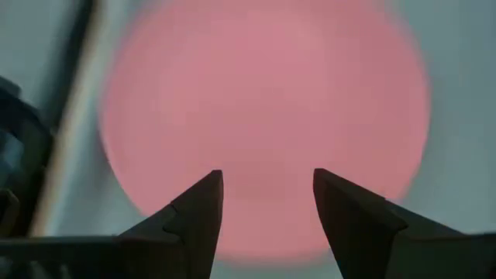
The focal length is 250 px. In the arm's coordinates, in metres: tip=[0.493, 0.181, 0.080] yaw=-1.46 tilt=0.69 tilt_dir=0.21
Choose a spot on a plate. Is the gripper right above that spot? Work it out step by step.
Plate: pixel (263, 101)
Spot straight below the gripper: (270, 200)
Offset right in the image: about -0.003 m
Offset up in the image: about 0.080 m
Image right, in the arm's axes = (cos(yaw), sin(yaw)) = (cos(-1.46), sin(-1.46)) = (0.111, -0.994)
Image up, in the arm's axes = (-sin(yaw), cos(yaw)) = (0.994, 0.111)
Move = offset right * image right + offset up * image up = -0.003 * (0.111, -0.994) + 0.080 * (0.994, 0.111) = (0.079, 0.012) m
Goal = tip + move = (0.493, 0.181) + (0.079, 0.012) = (0.572, 0.193) m
Length of the move = sqrt(0.079^2 + 0.012^2) = 0.080 m
Lined up (within 0.02 m)? 0.080 >= 0.02, so no
